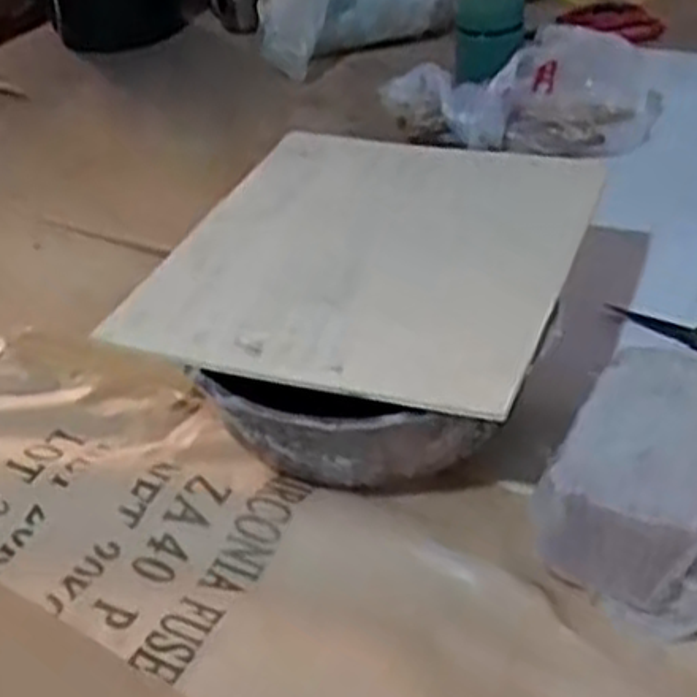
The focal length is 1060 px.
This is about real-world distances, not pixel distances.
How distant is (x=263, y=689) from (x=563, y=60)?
0.659 metres

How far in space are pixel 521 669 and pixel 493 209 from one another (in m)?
0.333

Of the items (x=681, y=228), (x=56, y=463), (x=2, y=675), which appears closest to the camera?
(x=2, y=675)

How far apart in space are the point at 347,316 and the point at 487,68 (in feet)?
1.848

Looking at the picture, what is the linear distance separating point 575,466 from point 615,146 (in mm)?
486

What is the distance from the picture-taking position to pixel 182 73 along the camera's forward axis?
3.799 ft

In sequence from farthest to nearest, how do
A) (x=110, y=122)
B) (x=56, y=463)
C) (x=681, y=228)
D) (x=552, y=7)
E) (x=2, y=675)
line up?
(x=552, y=7) → (x=110, y=122) → (x=681, y=228) → (x=56, y=463) → (x=2, y=675)

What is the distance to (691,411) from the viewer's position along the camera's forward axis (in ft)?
1.806

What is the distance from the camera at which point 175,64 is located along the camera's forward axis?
1180mm

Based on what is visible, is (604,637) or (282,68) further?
(282,68)

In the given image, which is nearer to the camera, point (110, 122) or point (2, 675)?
point (2, 675)

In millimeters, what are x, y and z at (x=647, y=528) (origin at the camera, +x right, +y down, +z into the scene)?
(134, 81, 484)

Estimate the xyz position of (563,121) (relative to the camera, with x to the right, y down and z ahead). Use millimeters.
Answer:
(189, -201, 936)

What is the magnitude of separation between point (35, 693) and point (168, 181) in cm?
55.3

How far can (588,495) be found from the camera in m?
0.499

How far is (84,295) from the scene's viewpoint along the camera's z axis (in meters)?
0.790

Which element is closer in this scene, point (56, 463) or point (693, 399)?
point (693, 399)

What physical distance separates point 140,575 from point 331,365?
149 mm

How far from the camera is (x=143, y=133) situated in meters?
1.046

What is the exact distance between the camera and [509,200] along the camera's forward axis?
2.393 ft

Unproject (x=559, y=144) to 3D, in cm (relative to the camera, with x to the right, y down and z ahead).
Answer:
(18.6, -17.9, 93.6)

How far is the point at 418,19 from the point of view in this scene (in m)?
1.238

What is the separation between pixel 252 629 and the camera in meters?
0.522
